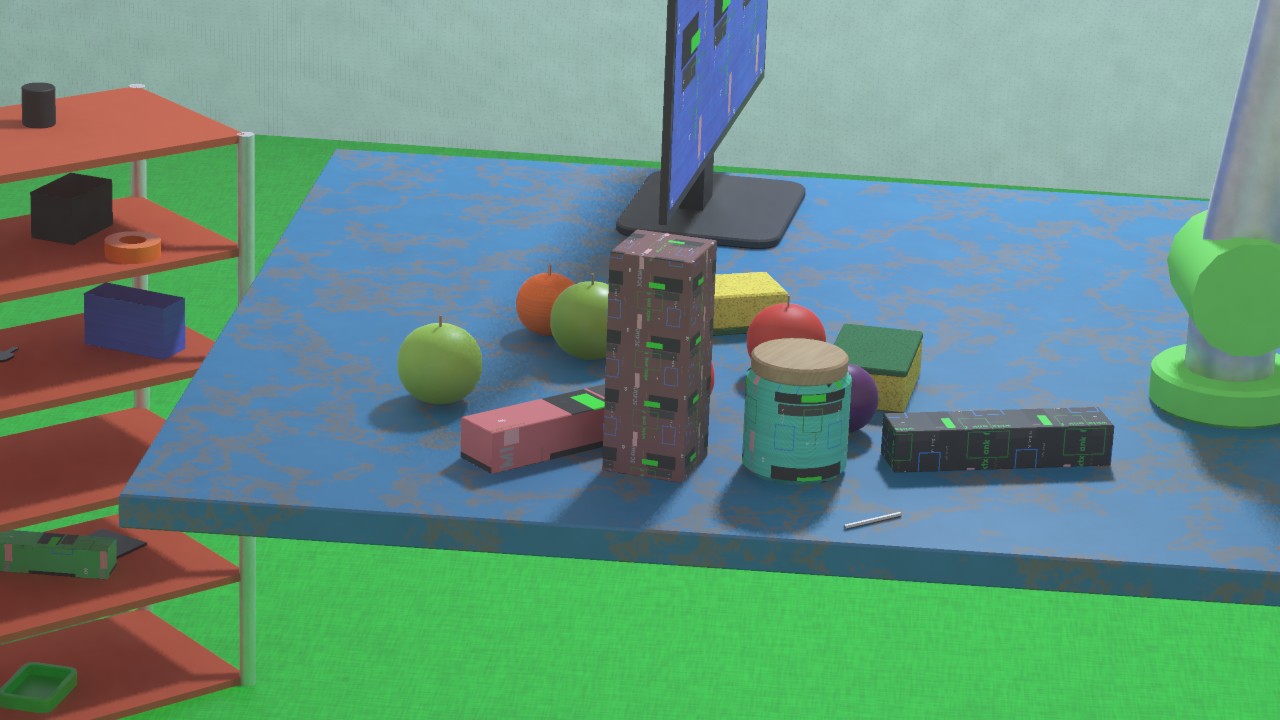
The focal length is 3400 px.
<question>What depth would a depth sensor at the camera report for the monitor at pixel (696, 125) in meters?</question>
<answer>3.36</answer>
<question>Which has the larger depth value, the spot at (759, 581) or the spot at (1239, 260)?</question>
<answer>spot at (759, 581)</answer>
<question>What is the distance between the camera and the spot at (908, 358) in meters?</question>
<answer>3.02</answer>
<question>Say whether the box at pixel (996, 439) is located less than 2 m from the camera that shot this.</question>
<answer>no</answer>
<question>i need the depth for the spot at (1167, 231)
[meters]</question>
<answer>3.54</answer>
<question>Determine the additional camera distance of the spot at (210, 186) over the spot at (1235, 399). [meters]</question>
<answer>3.22</answer>
